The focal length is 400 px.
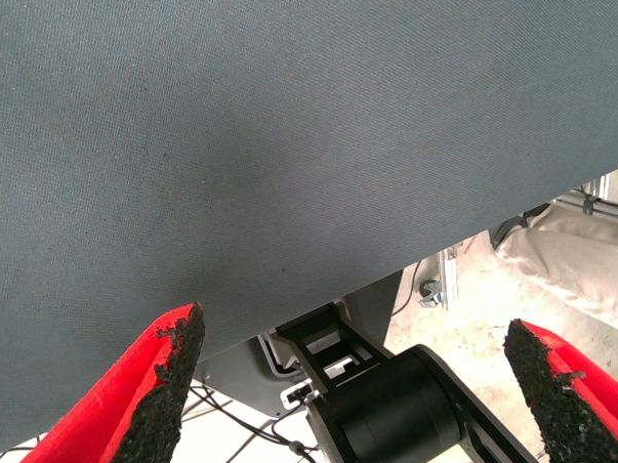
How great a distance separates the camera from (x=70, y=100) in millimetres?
136

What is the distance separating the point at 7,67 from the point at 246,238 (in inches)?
3.90

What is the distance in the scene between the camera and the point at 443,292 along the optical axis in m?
1.307

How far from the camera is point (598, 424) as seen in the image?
2.49 inches

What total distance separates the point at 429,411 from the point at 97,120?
441 mm

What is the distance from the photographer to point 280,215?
0.175 meters

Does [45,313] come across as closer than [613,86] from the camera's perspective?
Yes

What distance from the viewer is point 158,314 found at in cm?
17.0

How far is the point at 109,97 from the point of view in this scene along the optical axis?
5.50 inches

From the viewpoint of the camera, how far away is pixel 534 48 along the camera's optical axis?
193 mm

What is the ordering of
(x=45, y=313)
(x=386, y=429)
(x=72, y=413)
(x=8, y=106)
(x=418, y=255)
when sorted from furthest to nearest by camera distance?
(x=386, y=429)
(x=418, y=255)
(x=45, y=313)
(x=8, y=106)
(x=72, y=413)

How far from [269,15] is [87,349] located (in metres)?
0.151

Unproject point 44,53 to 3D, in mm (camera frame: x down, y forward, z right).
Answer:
(-58, 130, -85)

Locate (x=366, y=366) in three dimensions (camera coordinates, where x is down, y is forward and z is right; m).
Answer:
(0.189, 0.557, 0.081)

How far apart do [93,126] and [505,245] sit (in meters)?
1.363

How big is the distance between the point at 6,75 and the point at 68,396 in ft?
0.412

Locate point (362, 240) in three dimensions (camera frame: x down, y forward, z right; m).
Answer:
(0.004, 0.194, 0.026)

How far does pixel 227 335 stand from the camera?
7.28 inches

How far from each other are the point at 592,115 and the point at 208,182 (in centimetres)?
21.5

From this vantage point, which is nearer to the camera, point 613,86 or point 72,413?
point 72,413

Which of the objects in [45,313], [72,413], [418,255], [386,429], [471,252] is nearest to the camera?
[72,413]

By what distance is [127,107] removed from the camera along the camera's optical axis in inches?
5.60

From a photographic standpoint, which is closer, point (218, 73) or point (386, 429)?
point (218, 73)
